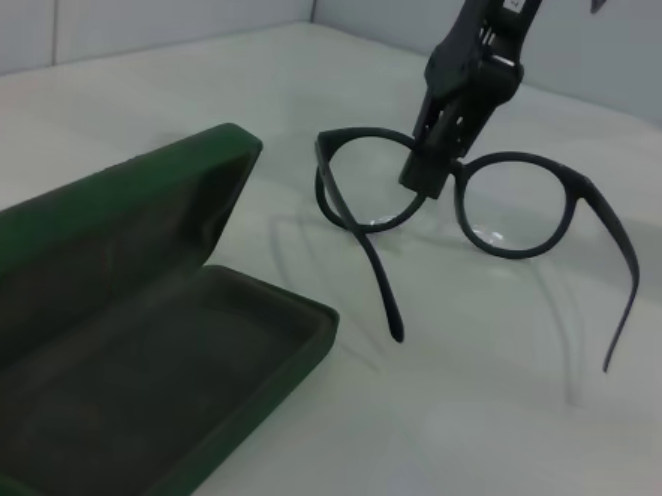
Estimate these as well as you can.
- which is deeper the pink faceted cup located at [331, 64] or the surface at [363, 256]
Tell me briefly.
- I don't see a pink faceted cup.
